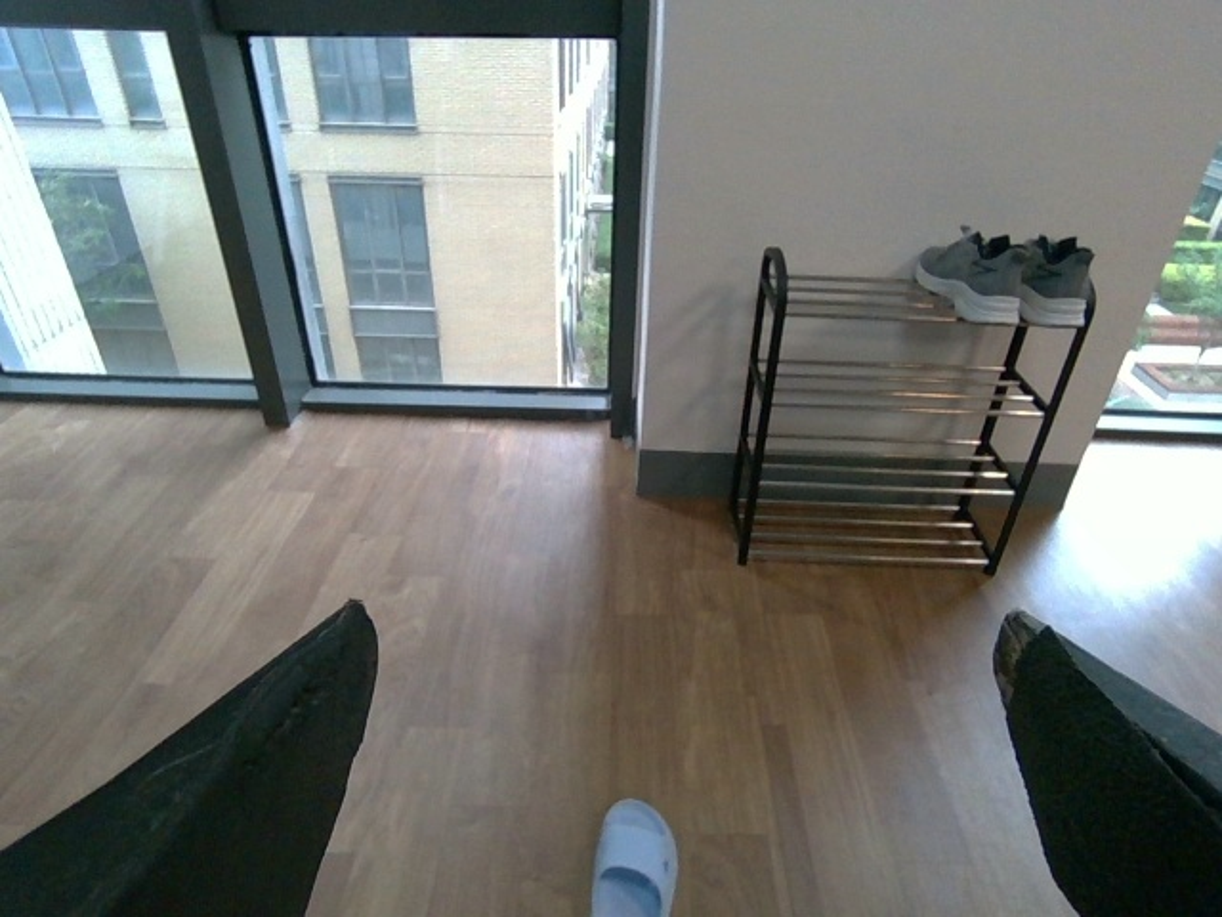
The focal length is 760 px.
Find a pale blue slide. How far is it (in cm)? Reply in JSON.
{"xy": [638, 854], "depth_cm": 80.8}
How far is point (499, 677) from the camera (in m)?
1.091
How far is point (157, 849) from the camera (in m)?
0.061
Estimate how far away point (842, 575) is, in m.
1.249
